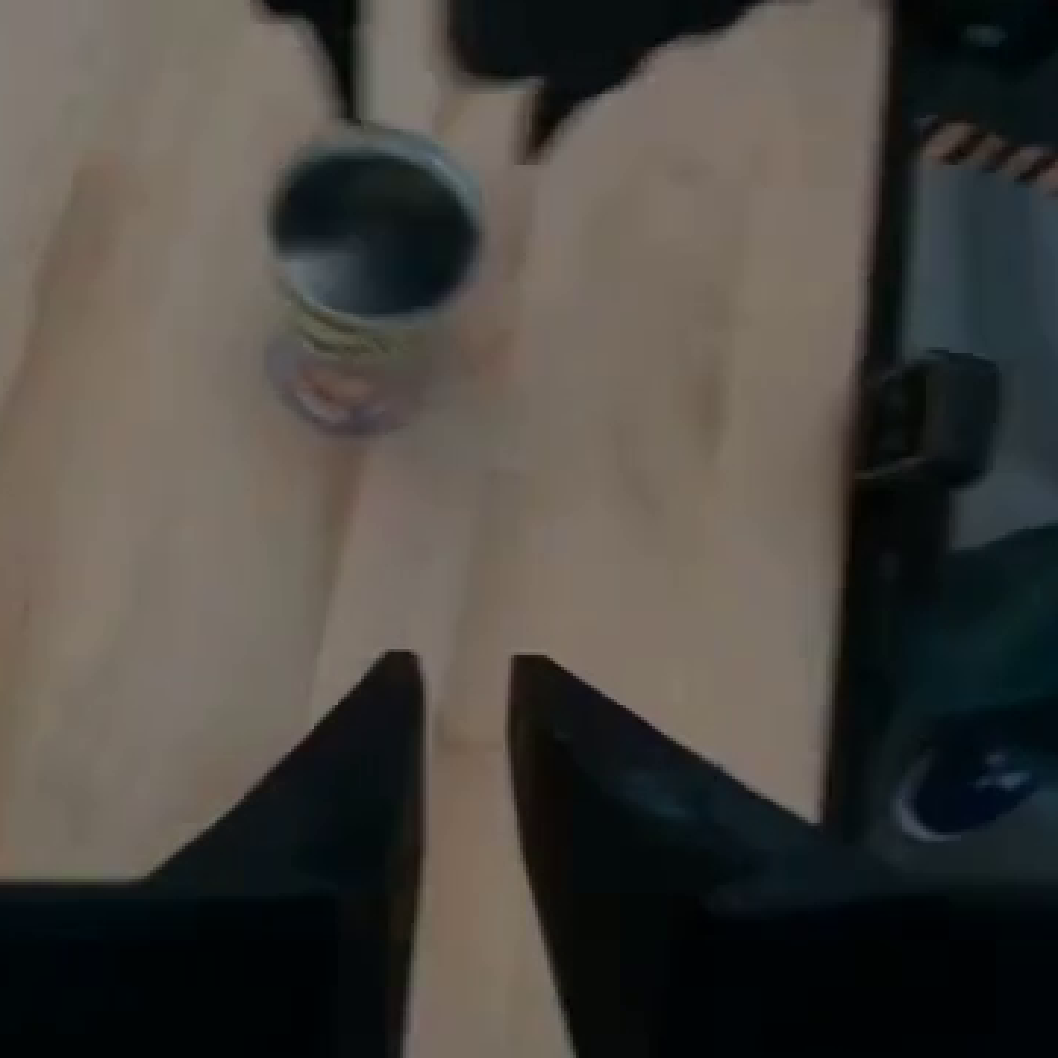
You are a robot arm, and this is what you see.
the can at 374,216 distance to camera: 0.303 m
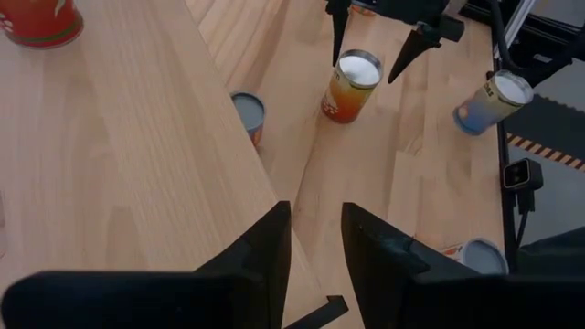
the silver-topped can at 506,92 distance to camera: 0.466 m
